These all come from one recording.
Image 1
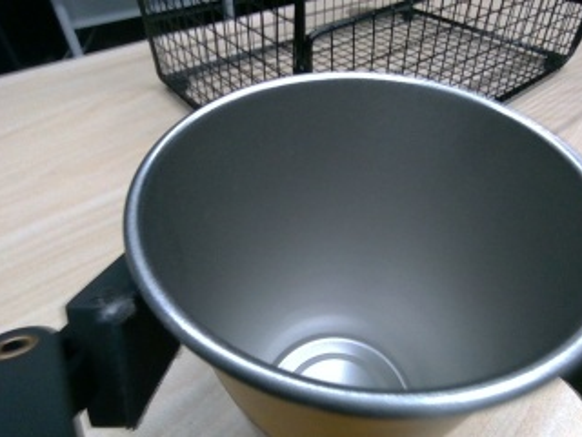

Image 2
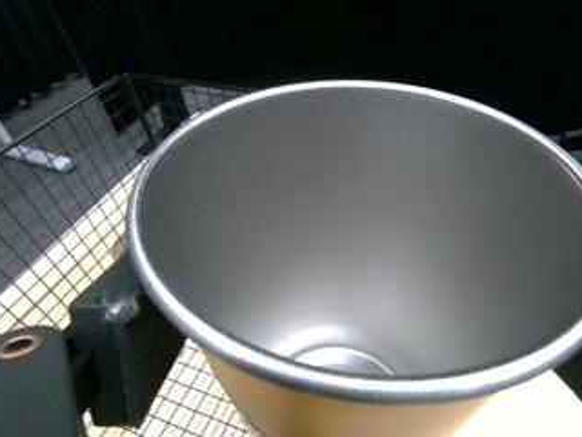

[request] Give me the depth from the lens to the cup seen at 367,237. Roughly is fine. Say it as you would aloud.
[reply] Fourteen centimetres.
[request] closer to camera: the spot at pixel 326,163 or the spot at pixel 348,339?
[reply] The spot at pixel 326,163.
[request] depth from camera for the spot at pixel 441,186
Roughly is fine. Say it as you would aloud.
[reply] Eleven centimetres.
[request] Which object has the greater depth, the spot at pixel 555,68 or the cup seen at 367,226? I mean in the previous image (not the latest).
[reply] The spot at pixel 555,68.
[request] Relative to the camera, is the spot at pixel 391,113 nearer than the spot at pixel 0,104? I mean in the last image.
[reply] Yes.
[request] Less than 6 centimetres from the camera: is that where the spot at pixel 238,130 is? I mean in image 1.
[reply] No.
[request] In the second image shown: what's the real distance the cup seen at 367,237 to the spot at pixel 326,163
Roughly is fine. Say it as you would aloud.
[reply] Three centimetres.
